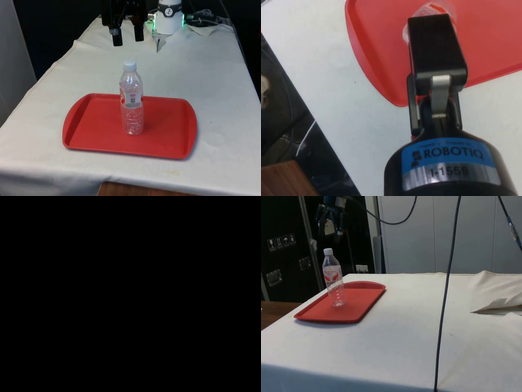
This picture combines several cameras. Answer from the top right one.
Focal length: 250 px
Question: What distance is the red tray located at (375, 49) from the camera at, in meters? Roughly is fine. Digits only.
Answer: 0.53

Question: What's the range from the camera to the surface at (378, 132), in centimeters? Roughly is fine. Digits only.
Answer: 64

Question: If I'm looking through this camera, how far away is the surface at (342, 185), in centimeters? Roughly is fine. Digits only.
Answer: 178

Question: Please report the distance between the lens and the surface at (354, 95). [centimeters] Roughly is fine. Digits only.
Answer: 60

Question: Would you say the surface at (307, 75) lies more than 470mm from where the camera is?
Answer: yes

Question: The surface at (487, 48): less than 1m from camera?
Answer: yes

